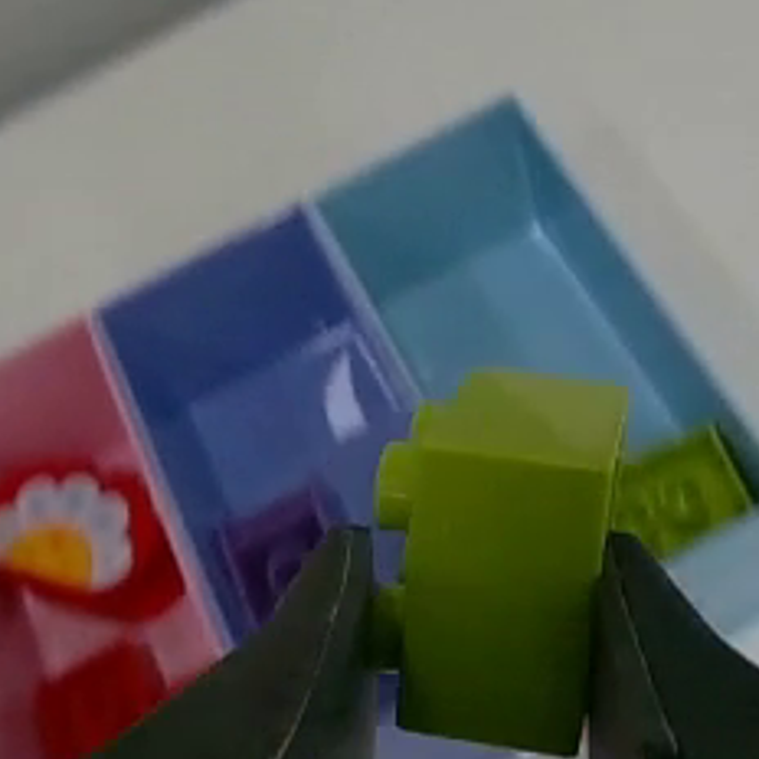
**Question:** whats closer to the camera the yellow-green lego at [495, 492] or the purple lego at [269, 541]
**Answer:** The yellow-green lego.

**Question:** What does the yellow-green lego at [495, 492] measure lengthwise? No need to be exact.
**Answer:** 40 mm.

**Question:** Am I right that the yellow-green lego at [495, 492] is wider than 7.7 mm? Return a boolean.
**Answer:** True

